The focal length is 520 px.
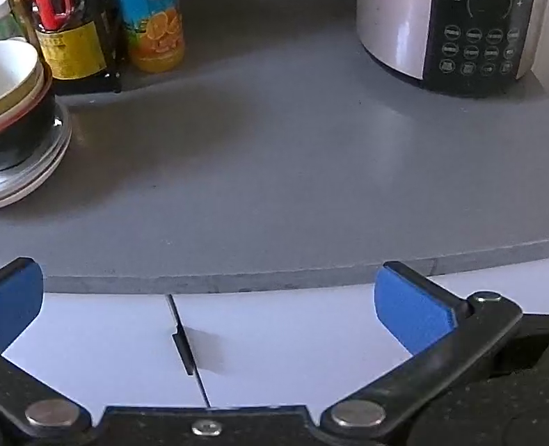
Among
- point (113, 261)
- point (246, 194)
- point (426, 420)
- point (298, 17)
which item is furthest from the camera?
point (298, 17)

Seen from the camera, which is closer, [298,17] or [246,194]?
[246,194]

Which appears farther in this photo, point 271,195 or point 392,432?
point 271,195

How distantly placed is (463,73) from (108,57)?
1.431 ft

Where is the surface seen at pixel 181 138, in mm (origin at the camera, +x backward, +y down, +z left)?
(-582, -97, 106)

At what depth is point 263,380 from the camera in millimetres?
671

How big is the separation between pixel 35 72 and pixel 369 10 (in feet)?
1.321

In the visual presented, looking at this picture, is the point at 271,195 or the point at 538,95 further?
the point at 538,95

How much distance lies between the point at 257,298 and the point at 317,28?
1.414 ft

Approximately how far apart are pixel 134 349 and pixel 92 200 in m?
0.191

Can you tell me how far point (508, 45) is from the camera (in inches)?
20.71

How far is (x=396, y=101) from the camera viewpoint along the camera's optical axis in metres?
0.612

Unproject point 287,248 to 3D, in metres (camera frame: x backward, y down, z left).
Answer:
(-0.480, 0.024, -0.012)

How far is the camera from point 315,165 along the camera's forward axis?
548 millimetres

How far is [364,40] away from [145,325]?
1.462 ft

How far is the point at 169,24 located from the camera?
627mm

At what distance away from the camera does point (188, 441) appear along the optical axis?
0.056 metres

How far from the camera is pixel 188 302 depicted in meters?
0.518

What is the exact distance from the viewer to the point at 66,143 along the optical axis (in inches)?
21.10

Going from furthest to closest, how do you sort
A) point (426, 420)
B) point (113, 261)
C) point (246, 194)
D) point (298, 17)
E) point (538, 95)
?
point (298, 17)
point (538, 95)
point (246, 194)
point (113, 261)
point (426, 420)

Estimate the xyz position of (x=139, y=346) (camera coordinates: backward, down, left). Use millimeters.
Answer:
(-586, 149, 154)

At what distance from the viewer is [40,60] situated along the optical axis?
496 mm

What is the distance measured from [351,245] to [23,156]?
351 millimetres
